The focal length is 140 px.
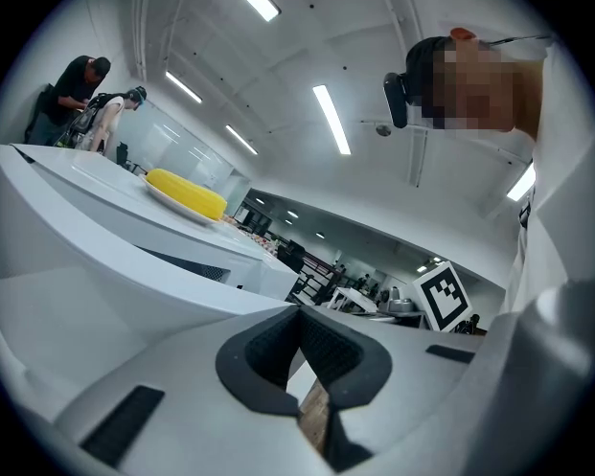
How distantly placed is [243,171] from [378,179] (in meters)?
4.590

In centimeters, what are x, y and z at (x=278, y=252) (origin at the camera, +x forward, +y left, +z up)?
(222.5, 29.8, -22.4)

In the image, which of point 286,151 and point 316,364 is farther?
point 286,151

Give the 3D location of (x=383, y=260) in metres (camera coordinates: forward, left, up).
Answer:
(4.331, -2.839, -0.734)

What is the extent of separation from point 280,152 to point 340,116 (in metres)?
2.837

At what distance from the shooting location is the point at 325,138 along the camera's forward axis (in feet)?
10.070

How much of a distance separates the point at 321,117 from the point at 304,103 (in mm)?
474

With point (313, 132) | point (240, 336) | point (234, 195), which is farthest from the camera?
point (234, 195)

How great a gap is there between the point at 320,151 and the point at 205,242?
4.246 m

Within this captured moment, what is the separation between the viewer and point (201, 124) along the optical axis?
10.932 feet

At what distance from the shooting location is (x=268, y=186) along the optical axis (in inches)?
181.10

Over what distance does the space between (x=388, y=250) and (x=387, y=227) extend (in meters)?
2.111

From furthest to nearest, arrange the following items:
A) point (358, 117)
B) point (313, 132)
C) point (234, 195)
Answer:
point (234, 195)
point (313, 132)
point (358, 117)

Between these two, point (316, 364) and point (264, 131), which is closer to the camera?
point (316, 364)

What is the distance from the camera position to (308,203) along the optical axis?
3.703 meters

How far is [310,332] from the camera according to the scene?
0.087 m

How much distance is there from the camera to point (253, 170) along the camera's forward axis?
16.626 feet

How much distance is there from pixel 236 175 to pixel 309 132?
3147 mm

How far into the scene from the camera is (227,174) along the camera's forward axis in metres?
4.658

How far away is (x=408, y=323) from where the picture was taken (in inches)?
4.75

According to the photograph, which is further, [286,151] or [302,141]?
[286,151]

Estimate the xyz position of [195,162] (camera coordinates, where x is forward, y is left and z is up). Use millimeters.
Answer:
(3720, 3227, 2400)

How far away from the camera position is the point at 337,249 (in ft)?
15.242
